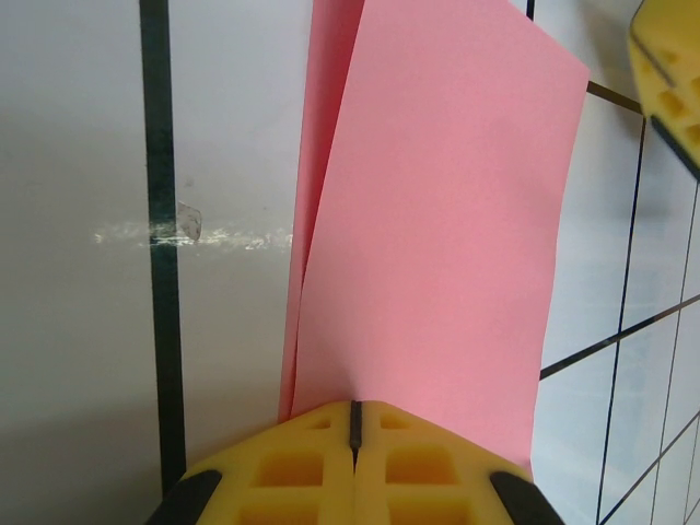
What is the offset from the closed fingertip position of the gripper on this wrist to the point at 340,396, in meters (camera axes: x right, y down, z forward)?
(-0.003, -0.006, -0.001)

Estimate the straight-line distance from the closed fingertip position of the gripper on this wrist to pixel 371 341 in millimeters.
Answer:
18

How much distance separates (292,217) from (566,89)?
0.109m

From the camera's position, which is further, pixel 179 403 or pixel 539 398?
pixel 539 398

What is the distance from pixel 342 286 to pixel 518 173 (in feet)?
0.229

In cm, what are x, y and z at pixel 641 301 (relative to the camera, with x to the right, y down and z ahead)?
(14.5, 1.8, 21.2)

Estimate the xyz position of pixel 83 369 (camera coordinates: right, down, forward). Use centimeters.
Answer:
(-3.8, 1.5, 6.1)

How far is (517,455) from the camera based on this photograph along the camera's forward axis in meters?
0.149

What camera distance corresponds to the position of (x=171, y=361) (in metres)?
0.069

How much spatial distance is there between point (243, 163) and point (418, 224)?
1.79 inches

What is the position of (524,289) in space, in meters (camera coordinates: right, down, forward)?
(0.053, 0.007, 0.130)

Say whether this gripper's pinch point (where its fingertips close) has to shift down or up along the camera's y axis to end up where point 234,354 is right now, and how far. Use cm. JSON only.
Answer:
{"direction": "up", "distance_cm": 1.8}

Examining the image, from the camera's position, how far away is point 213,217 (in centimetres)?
7.0

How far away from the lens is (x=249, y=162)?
73 millimetres

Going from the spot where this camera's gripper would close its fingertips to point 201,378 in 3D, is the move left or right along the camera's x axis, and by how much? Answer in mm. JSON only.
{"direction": "left", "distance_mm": 26}

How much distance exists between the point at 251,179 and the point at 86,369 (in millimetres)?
38

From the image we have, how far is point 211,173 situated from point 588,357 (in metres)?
0.173

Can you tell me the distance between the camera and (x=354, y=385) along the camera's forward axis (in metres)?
0.095

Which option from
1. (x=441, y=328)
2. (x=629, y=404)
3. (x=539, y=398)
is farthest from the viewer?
(x=629, y=404)

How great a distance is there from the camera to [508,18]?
0.370ft

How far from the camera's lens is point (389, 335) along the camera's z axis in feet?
0.329

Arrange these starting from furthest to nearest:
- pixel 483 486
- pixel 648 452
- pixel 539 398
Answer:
1. pixel 648 452
2. pixel 539 398
3. pixel 483 486

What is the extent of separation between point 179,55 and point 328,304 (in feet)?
0.166

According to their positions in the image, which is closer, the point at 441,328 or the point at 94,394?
the point at 94,394

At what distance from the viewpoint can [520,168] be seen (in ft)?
0.413

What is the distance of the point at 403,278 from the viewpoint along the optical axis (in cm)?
10.1
